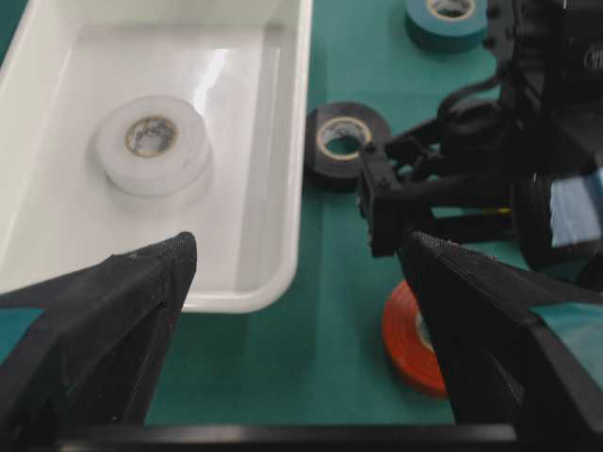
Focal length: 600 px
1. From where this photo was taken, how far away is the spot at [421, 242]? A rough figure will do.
15cm
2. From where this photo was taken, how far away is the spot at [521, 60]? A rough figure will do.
22cm
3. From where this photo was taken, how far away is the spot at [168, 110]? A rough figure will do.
43cm
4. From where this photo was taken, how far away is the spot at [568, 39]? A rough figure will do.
20cm
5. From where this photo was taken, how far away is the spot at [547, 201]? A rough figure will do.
21cm
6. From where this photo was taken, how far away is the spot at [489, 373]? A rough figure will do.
13cm
